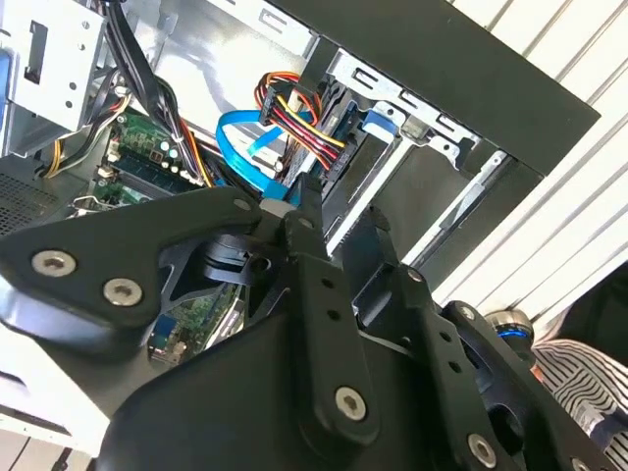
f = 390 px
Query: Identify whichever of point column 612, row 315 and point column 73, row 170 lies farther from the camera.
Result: Point column 612, row 315.
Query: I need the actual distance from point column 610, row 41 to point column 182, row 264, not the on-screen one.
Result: About 15.5 inches.
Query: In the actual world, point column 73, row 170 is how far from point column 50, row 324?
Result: About 15.0 inches.
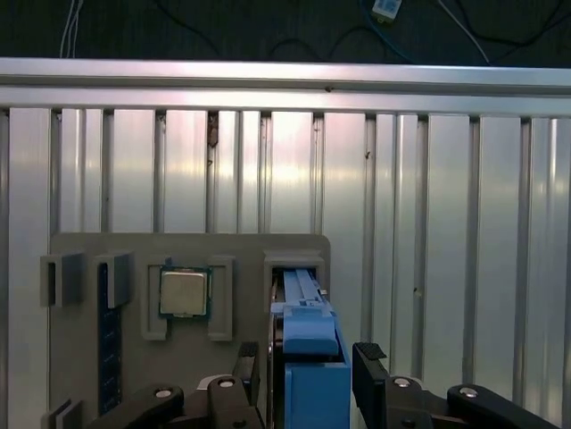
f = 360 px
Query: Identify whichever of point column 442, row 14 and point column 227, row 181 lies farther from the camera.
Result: Point column 442, row 14.
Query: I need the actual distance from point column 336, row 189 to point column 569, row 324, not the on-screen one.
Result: About 8.2 inches.
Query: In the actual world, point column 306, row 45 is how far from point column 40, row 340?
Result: About 42.4 inches.
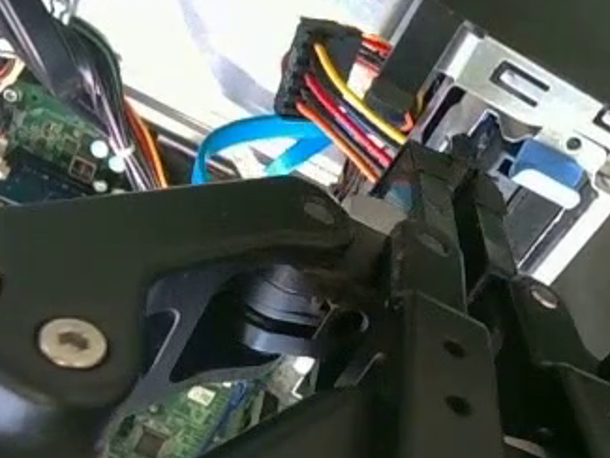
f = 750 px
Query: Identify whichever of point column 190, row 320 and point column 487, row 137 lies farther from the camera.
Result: Point column 487, row 137.
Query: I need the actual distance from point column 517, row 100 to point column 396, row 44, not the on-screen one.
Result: About 1.1 inches.
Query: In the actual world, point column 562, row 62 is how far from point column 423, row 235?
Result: About 1.9 inches.
